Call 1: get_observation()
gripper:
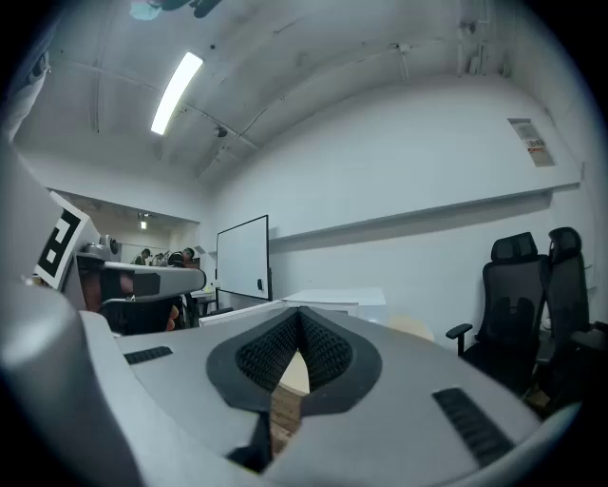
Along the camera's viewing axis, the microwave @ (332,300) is 0.6 metres out.
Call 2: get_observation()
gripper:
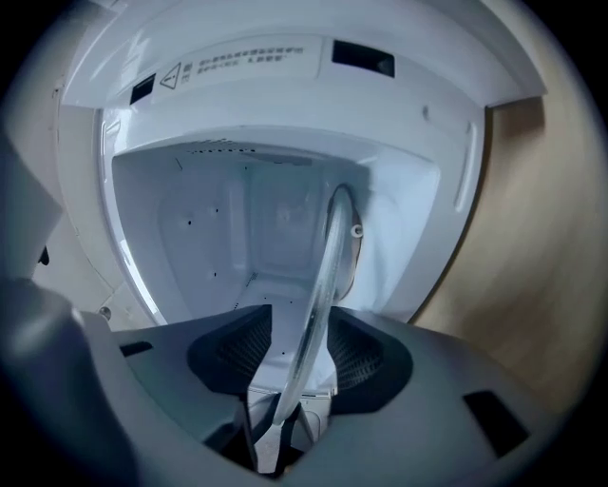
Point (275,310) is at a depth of 0.3 metres.
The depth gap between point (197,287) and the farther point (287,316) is 0.1 metres.
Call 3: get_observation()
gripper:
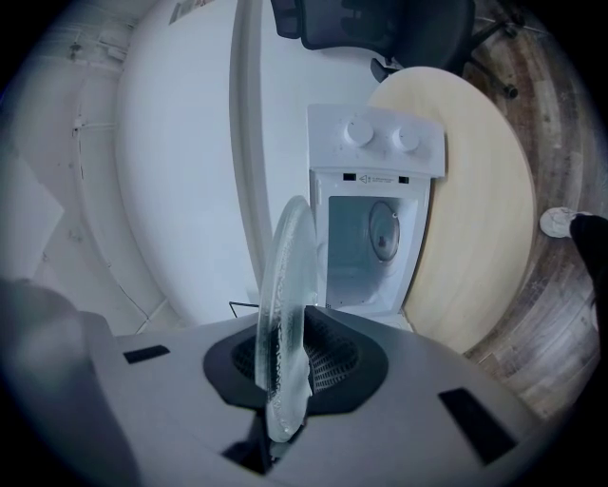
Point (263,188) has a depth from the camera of 1.0 metres.
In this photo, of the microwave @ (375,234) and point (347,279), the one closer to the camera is the microwave @ (375,234).
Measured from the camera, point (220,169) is 0.8 metres away.
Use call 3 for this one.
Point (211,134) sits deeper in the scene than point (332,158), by 0.5 metres.
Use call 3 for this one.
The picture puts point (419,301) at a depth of 0.3 metres.
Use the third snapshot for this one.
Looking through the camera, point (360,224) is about 0.5 metres away.
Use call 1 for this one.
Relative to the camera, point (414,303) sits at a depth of 0.9 metres.
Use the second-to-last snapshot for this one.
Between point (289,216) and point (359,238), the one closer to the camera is point (359,238).
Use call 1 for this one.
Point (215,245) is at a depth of 2.5 metres.
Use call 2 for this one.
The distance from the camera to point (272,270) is 0.4 metres.
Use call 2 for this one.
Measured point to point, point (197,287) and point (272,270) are 0.2 metres apart.
